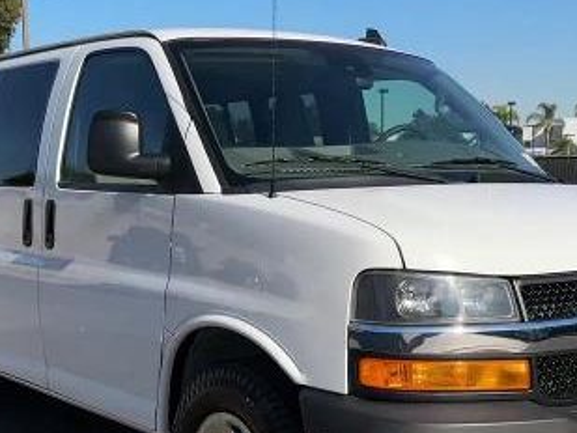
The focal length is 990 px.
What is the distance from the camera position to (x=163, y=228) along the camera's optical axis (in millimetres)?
3939

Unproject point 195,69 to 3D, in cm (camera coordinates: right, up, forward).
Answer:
(-39, 61, 415)

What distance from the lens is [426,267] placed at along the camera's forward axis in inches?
121

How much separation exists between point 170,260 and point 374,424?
1.22m

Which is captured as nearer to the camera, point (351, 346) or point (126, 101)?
point (351, 346)

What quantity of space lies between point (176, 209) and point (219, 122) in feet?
1.34

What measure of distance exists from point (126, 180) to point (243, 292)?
928 mm

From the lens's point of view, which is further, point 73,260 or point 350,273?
point 73,260

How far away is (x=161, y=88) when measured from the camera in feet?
13.5

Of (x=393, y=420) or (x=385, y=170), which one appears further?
(x=385, y=170)

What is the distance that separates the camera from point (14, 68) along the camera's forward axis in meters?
5.37

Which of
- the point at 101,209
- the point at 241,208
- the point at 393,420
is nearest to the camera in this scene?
the point at 393,420

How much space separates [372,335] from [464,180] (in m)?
1.13

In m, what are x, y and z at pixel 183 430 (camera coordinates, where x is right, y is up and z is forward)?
(-0.41, -0.83, 3.78)

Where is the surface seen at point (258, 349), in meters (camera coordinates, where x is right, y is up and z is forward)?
(-0.11, -0.48, 3.53)

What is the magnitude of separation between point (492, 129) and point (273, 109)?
127 centimetres

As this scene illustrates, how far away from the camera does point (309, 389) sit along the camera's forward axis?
10.7ft

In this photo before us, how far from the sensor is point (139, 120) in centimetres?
402

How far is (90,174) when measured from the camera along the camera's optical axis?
14.5ft

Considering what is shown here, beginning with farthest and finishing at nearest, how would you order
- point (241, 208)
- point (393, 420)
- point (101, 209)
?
1. point (101, 209)
2. point (241, 208)
3. point (393, 420)

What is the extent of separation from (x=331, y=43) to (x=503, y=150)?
0.96 meters

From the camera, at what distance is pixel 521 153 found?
4764 millimetres

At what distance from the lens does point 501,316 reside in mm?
3100
